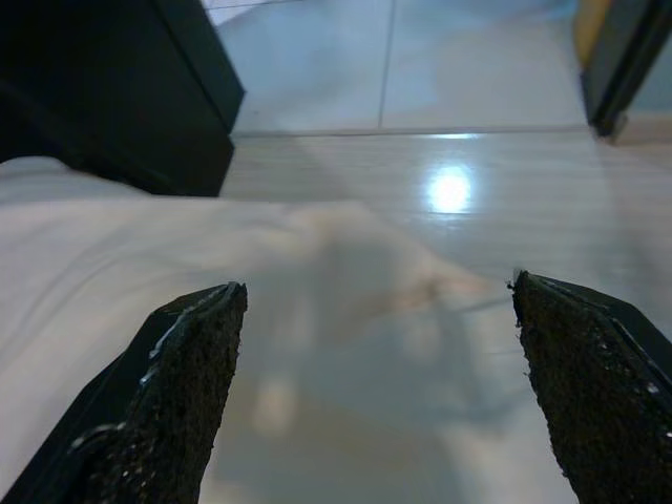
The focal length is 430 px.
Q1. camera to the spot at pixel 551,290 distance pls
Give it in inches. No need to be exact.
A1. about 4 in

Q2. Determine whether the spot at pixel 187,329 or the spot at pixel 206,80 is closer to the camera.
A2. the spot at pixel 187,329

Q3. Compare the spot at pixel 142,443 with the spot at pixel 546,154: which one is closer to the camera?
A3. the spot at pixel 142,443

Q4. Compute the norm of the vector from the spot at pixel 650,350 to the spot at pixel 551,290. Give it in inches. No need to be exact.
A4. about 1 in

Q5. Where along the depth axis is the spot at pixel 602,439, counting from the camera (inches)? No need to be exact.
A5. about 3 in

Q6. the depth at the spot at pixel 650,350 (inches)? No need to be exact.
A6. about 3 in

